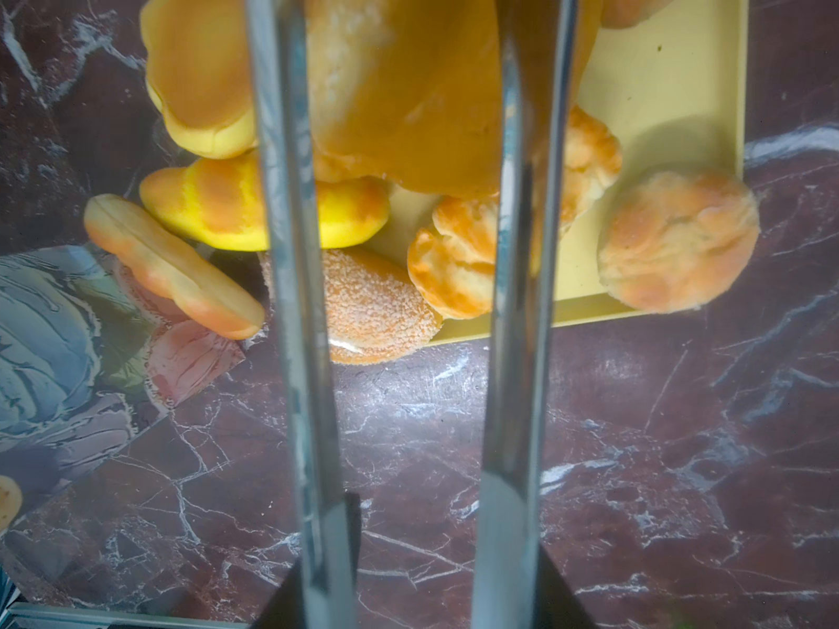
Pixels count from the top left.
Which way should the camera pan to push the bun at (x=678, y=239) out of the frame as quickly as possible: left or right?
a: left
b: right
a
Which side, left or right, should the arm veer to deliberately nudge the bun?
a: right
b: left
a
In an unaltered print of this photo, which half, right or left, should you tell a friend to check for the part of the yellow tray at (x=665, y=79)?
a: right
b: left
a
